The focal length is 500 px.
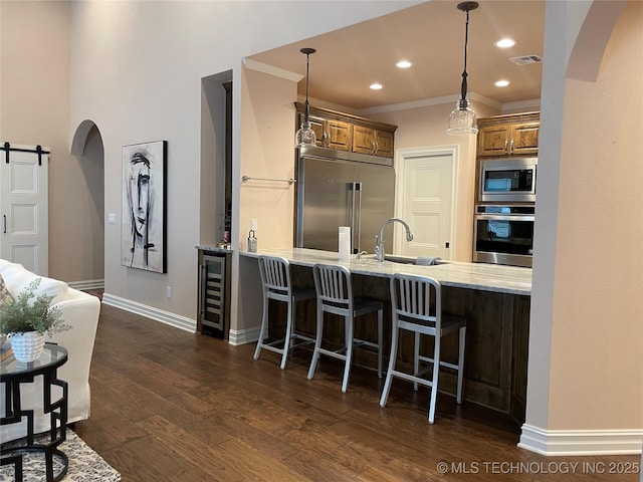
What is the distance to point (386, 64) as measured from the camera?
4.57 metres

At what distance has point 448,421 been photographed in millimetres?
3096

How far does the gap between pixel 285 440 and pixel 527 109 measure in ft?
15.9

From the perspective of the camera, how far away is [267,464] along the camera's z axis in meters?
2.54

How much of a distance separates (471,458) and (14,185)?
658 cm

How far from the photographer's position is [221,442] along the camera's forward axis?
9.05 ft

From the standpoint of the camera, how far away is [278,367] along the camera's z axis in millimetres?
4070

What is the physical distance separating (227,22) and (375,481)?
4.06m

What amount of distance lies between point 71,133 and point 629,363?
7.09 m

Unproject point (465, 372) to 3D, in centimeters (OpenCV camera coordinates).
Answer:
(100, 91, 345)

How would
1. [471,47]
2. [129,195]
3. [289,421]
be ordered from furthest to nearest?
[129,195]
[471,47]
[289,421]

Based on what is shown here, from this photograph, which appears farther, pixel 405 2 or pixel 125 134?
pixel 125 134

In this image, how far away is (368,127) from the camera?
20.1 feet

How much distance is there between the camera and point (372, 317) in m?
4.01

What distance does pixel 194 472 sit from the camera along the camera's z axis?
2443 millimetres

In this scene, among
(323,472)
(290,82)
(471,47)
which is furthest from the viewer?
(290,82)

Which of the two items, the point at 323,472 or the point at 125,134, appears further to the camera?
the point at 125,134

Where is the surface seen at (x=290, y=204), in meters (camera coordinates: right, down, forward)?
(-0.32, -0.38, 5.12)

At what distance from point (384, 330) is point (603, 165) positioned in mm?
1967

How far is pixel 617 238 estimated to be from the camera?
266cm

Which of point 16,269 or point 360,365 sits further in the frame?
point 360,365

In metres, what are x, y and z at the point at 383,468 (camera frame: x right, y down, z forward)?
(0.31, 1.15, 2.51)

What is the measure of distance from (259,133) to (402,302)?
2364 millimetres
